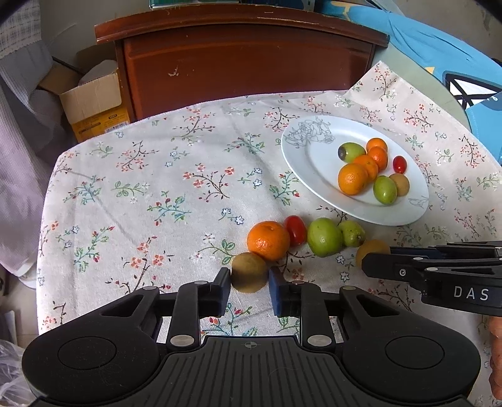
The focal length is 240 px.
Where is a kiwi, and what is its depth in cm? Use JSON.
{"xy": [248, 272], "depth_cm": 14.8}
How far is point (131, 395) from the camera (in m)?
0.036
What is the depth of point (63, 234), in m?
0.181
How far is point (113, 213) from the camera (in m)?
0.205
